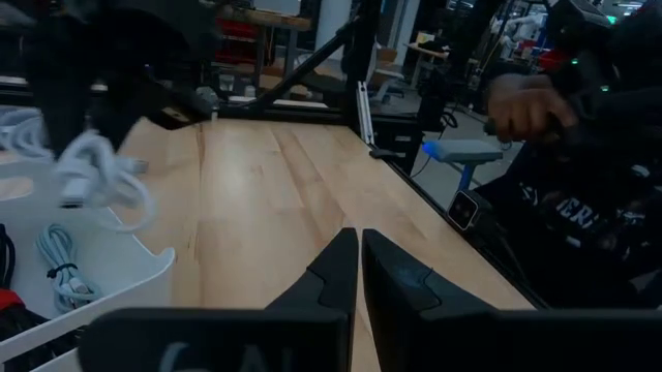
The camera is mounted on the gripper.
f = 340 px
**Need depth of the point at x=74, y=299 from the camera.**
239 mm

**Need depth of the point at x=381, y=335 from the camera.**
83 mm

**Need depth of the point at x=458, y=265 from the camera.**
418 mm

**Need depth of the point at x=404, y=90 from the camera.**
3556 mm

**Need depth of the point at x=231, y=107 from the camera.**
733 mm

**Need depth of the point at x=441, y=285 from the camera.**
68 mm

